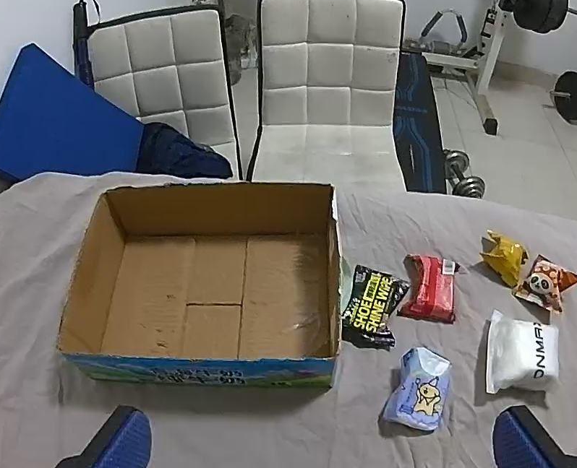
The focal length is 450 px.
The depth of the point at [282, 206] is 0.623 m.
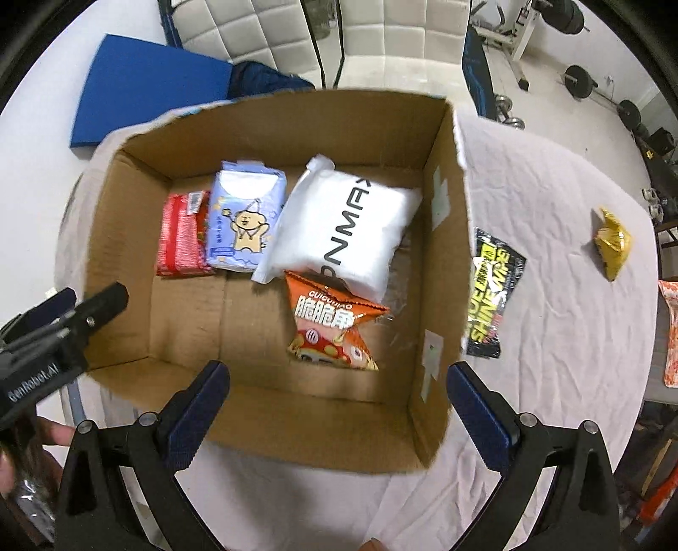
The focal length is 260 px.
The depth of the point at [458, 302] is 0.139 m.
